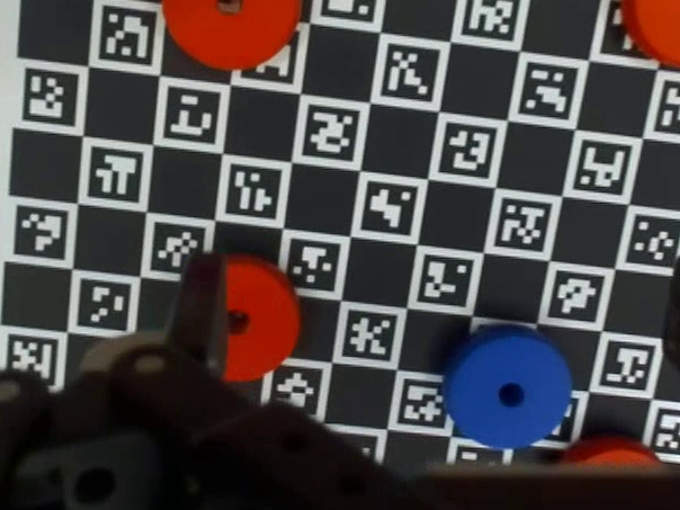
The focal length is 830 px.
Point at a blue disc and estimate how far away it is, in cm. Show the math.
Position in the image: (508, 374)
Opposite edges: (443, 387), (570, 387)
Size in the image = 570 - 443 = 127 px
Actual size ≈ 3.8 cm
Depth = focal length × actual size / size in the image = 830 × 3.8 / 127 = 24.8 cm
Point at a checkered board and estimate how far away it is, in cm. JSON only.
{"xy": [467, 166], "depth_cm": 24.0}
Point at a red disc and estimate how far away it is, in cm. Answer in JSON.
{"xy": [262, 306], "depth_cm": 23.6}
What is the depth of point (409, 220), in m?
0.24
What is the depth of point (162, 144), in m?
0.24
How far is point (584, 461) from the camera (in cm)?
24.9
